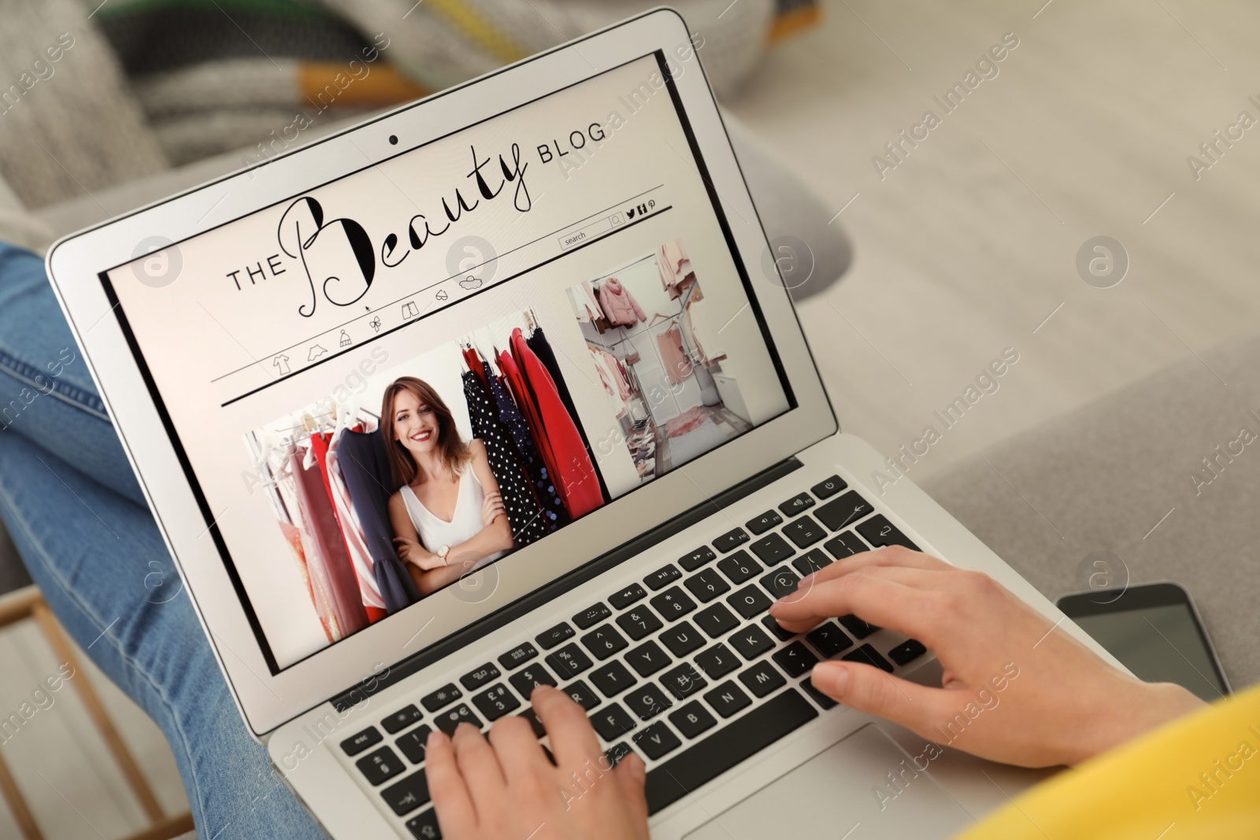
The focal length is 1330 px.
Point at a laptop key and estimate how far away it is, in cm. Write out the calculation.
Position in the image: (726, 749)
Edge pixels: (646, 796), (808, 701)
Size in pixels = sqrt((808 - 646)**2 + (796 - 701)**2) = 188 px
Physical size ~ 8.1 cm
Distance from the camera = focal length * physical size / size in pixels = 1330 * 8.1 / 188 = 57.3 cm
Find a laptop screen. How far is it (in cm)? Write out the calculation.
Position in the image: (453, 353)
Edge pixels: (192, 484), (756, 222)
Size in pixels = sqrt((756 - 192)**2 + (484 - 222)**2) = 622 px
Physical size ~ 28.8 cm
Distance from the camera = focal length * physical size / size in pixels = 1330 * 28.8 / 622 = 61.6 cm
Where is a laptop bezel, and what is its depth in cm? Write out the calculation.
Position in the image: (324, 160)
Edge pixels: (142, 487), (746, 191)
Size in pixels = sqrt((746 - 142)**2 + (487 - 191)**2) = 673 px
Physical size ~ 30.1 cm
Distance from the camera = focal length * physical size / size in pixels = 1330 * 30.1 / 673 = 59.5 cm
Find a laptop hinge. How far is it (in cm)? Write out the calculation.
Position in the image: (564, 585)
Edge pixels: (337, 705), (798, 460)
Size in pixels = sqrt((798 - 337)**2 + (705 - 460)**2) = 522 px
Physical size ~ 24.9 cm
Distance from the camera = focal length * physical size / size in pixels = 1330 * 24.9 / 522 = 63.4 cm
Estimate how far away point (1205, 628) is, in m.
0.684
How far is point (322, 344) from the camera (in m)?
0.598
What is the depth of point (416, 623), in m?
0.612
